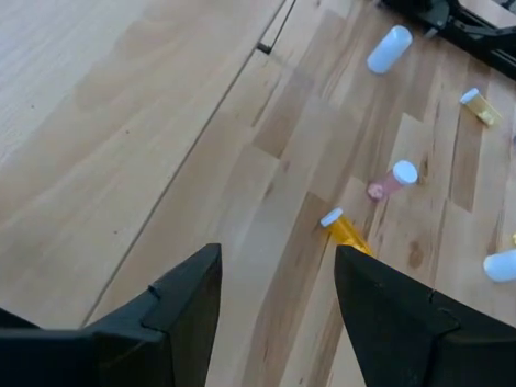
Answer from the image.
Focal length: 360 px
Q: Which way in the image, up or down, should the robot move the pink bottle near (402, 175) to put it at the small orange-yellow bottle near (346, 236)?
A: Down
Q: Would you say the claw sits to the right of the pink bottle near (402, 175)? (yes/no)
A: No
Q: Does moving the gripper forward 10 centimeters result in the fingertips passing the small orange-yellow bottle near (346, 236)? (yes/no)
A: No
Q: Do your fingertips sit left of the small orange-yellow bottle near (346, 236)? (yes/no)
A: Yes
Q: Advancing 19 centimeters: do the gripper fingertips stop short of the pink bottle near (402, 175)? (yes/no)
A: Yes
